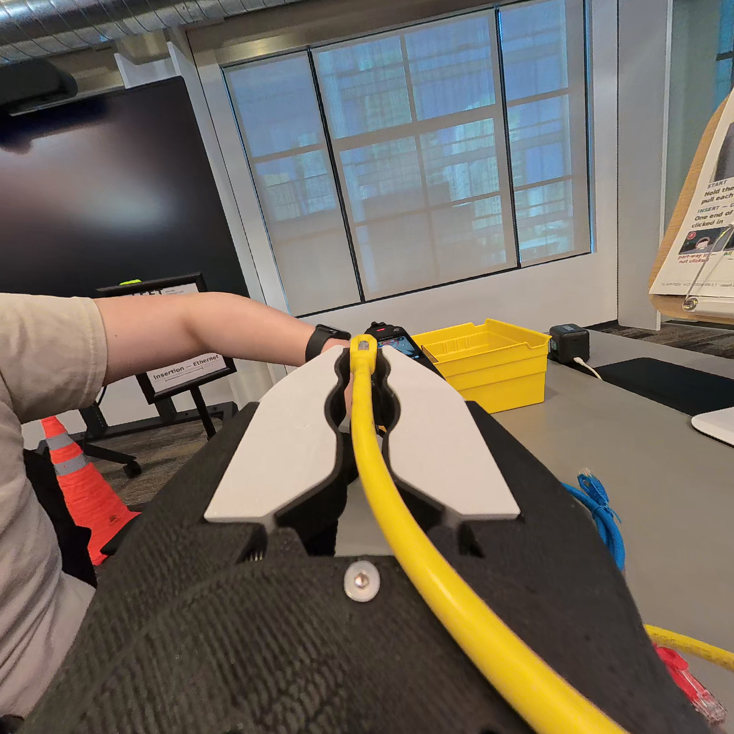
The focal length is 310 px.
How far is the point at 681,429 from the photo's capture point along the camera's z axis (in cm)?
34.2

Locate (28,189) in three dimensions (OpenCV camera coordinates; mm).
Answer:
(-1414, -743, 1286)

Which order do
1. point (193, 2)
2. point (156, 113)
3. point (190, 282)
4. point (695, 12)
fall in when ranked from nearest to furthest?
point (190, 282)
point (156, 113)
point (193, 2)
point (695, 12)

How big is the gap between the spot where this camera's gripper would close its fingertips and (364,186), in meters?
3.071

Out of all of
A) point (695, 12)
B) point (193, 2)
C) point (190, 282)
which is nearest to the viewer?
point (190, 282)

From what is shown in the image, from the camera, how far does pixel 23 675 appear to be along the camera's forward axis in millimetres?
270

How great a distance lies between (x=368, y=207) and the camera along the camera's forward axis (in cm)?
280.4

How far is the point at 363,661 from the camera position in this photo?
0.042 m

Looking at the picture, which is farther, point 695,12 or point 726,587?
point 695,12

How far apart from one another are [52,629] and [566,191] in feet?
12.580

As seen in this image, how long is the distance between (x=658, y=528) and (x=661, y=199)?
11.050 ft

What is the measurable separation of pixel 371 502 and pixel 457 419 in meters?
0.036

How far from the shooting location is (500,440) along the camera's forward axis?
0.082 meters

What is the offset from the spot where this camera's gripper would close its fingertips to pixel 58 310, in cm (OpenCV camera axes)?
(-32.6, -5.3, 18.2)

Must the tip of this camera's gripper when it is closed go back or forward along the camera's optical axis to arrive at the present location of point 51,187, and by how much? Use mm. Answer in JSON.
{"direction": "forward", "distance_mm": 1144}

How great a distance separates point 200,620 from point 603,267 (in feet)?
12.616

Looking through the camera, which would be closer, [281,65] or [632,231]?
[281,65]

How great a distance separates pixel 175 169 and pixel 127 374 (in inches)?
52.99

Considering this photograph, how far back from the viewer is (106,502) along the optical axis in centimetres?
148.1

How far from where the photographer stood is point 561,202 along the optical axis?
113.16 inches

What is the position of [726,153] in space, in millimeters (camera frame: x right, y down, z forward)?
(348, -207, 299)

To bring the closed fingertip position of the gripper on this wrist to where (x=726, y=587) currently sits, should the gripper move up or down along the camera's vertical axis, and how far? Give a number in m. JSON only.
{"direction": "down", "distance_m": 0.146}

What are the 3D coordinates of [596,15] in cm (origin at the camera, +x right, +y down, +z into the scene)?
(182.8, -279.7, 244.8)

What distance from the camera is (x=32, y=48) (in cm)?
184.6

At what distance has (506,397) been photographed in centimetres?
45.3

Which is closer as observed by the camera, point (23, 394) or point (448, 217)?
point (23, 394)

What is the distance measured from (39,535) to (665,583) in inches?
21.19
